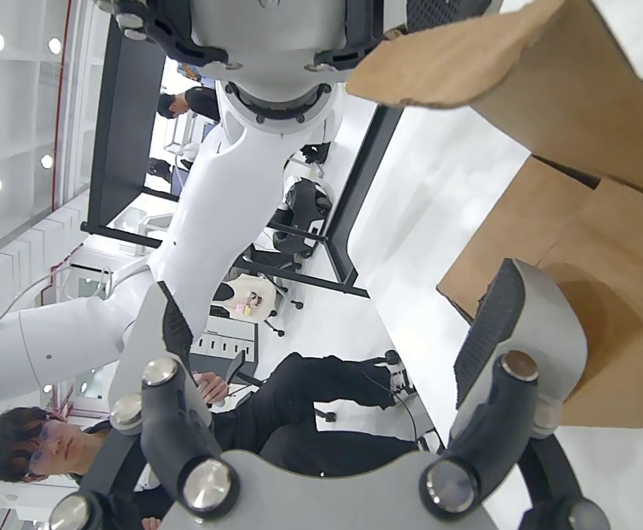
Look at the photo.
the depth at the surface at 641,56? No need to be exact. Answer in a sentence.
From the lens, the surface at 641,56 is about 16 centimetres away.
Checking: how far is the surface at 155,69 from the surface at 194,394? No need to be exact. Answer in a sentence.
Between the surface at 155,69 and the surface at 194,394, the distance is 96 centimetres.
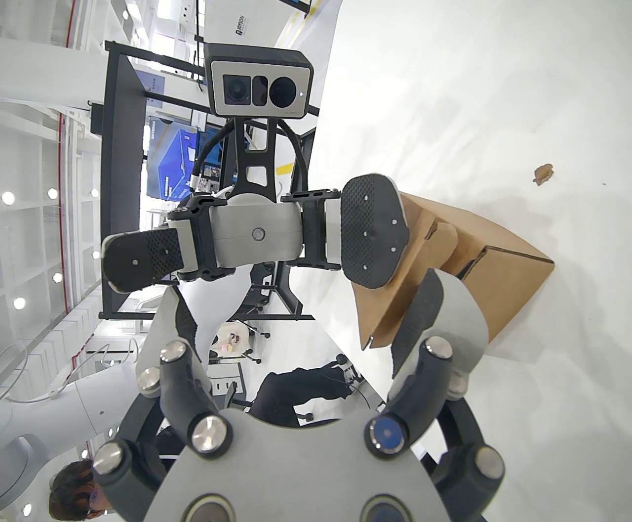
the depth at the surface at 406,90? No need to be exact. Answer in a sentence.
From the lens, the surface at 406,90 is about 27 centimetres away.
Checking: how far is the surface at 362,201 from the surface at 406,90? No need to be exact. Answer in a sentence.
Between the surface at 362,201 and the surface at 406,90, the distance is 24 centimetres.
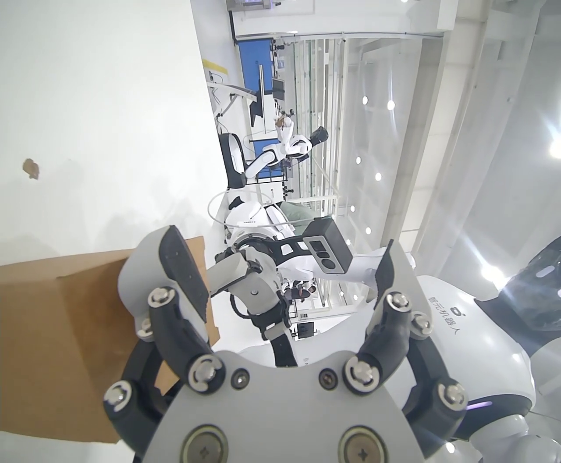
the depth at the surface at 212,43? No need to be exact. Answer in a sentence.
From the lens, the surface at 212,43 is about 294 centimetres away.
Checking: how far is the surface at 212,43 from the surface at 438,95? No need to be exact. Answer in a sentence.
Between the surface at 212,43 and the surface at 438,95, the distance is 409 centimetres.
